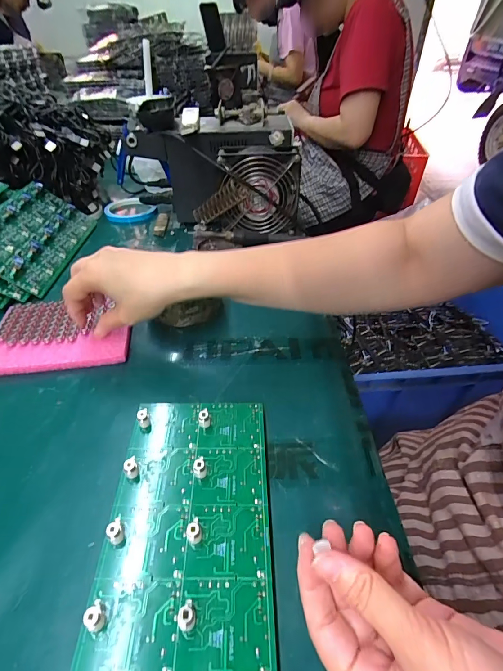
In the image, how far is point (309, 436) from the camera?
0.997ft

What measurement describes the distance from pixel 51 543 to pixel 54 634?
0.053 meters

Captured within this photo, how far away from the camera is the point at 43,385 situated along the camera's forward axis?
0.343 meters

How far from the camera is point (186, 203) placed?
2.114ft

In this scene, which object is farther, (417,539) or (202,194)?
(202,194)

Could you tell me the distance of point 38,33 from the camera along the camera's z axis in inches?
67.18

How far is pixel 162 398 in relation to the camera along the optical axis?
0.331 meters

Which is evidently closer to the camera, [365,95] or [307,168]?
[365,95]

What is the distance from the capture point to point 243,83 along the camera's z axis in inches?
54.13

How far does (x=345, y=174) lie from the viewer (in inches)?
41.27

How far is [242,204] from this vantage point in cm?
54.4

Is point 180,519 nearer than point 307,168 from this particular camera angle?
Yes

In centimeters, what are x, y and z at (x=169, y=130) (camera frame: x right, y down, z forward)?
(-11.7, -29.1, 53.0)

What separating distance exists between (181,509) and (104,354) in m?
0.187

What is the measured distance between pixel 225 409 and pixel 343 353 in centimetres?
15.0

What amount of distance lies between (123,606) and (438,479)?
0.272 meters

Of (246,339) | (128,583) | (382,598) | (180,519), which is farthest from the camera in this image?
(246,339)

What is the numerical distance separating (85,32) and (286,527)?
198.5 centimetres

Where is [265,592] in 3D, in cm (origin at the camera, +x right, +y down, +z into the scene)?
(0.8, 15.5, 20.8)

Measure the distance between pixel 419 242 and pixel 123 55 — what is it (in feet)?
3.263

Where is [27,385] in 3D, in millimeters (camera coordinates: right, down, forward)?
(-220, 50, 346)

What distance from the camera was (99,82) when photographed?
3.085ft

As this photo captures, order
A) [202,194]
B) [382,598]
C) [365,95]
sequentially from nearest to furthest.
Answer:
[382,598], [202,194], [365,95]
